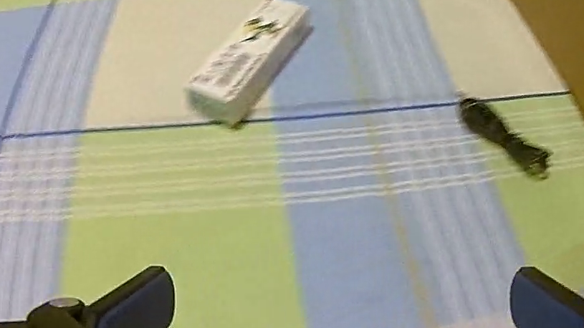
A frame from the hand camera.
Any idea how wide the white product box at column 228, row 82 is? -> Roughly 45mm
